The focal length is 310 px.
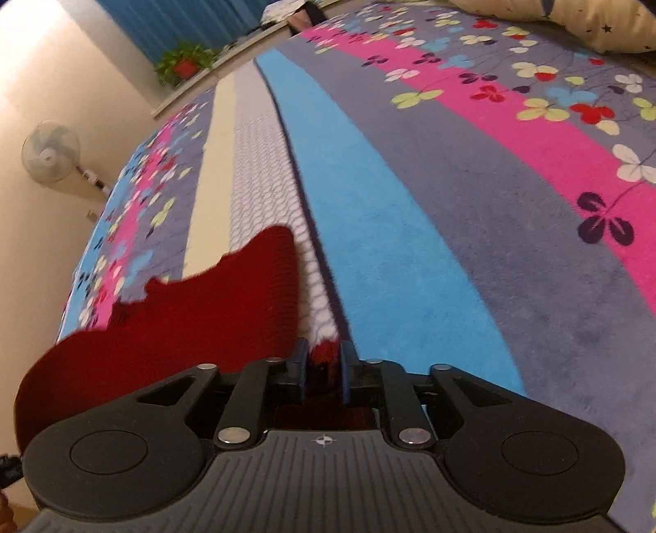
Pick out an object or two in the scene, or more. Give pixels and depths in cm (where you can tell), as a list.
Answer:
- potted plant (185,62): 154.2 cm
- standing fan (51,152)
- garment (197,328)

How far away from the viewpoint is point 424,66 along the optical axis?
1.468 ft

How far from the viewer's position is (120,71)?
4.275ft

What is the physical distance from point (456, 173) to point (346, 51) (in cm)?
61.9

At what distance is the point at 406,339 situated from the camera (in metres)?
0.22

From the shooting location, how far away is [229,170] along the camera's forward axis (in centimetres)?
51.3

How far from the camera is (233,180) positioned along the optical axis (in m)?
0.48

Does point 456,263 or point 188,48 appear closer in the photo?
point 456,263

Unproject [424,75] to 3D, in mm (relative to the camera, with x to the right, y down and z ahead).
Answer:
(171, -344, 429)

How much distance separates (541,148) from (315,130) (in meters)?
0.33

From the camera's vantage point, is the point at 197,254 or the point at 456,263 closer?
the point at 456,263

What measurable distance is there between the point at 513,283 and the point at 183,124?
3.869ft

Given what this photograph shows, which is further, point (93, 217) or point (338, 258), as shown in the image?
point (93, 217)

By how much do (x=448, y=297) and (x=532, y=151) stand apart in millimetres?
194

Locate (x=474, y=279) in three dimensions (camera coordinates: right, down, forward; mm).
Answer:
(114, 4, 215)

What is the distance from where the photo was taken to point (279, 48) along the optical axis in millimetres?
1048

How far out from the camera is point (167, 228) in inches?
20.28

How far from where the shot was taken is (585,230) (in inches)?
7.27
